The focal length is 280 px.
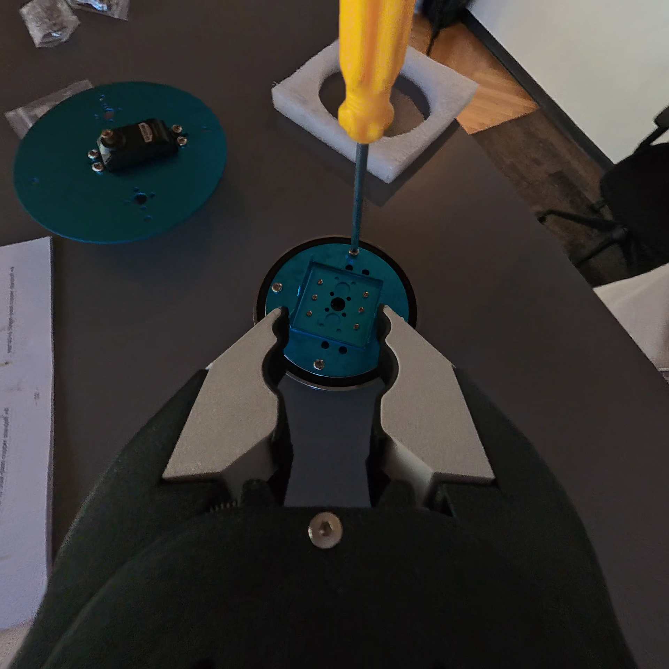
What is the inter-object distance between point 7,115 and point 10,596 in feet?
1.010

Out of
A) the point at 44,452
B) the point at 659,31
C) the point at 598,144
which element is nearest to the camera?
the point at 44,452

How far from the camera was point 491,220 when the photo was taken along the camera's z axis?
8.00 inches

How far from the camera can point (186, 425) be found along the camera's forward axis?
7.4 cm

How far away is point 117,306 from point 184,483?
0.524 feet

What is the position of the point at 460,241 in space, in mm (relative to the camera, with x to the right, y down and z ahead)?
(88, -65, 197)

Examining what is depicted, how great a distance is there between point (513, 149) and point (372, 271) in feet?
7.518

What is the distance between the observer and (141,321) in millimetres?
172

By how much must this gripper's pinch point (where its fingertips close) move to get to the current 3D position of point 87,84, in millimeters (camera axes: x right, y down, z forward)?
(-193, -182, 68)

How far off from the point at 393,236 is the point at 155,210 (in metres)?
0.147

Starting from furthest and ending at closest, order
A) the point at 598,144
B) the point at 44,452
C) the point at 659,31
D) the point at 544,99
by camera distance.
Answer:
the point at 544,99 > the point at 598,144 > the point at 659,31 > the point at 44,452

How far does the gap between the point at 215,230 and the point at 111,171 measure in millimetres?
61

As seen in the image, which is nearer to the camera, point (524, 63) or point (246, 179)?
point (246, 179)

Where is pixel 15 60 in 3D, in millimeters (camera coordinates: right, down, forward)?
(-261, -223, 229)

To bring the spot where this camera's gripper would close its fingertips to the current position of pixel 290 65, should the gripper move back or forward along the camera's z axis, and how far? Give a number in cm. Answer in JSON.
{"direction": "forward", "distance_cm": 8.8}

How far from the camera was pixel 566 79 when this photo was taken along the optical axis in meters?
1.738

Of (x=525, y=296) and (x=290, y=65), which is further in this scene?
(x=290, y=65)

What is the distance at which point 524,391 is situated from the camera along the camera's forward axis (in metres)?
0.168

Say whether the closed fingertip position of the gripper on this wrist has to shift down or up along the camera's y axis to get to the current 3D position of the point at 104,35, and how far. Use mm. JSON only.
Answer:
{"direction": "up", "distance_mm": 243}

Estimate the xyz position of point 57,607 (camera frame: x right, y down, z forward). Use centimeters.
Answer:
(-4.4, 4.4, 4.5)

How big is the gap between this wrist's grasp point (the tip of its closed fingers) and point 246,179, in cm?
12.9

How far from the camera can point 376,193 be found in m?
0.206

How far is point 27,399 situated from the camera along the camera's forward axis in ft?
0.512

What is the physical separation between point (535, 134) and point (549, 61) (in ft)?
1.379

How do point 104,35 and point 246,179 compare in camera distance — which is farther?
point 104,35

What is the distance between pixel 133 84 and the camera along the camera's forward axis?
18.4 cm

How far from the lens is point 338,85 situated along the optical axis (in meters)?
0.236
